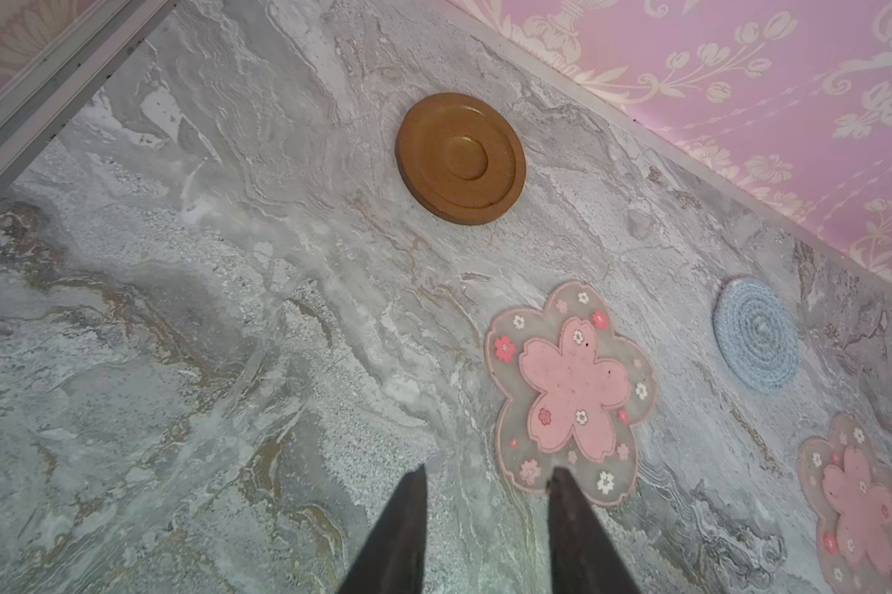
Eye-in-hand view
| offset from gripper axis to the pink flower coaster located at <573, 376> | 70 millimetres to the right, 154 millimetres down |
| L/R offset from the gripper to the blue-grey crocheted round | 267 millimetres to the right |
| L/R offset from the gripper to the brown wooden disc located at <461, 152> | 18 millimetres to the left |
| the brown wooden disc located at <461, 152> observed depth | 364 millimetres |
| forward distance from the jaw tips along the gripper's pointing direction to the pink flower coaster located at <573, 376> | 200 millimetres |
